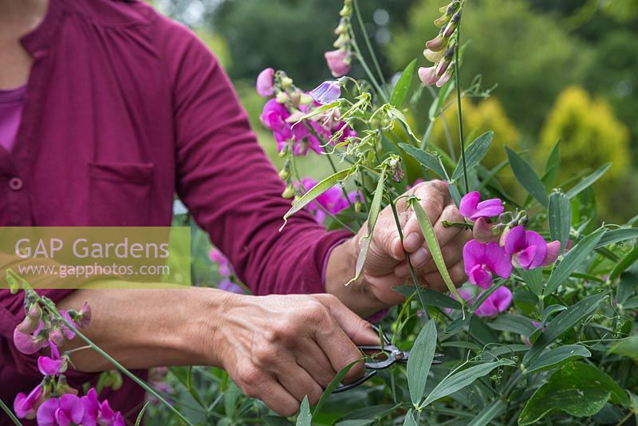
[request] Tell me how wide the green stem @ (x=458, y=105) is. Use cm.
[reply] Approximately 0.3 cm.
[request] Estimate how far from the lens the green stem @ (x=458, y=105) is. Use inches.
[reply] The camera is 48.3 in from the green stem @ (x=458, y=105).
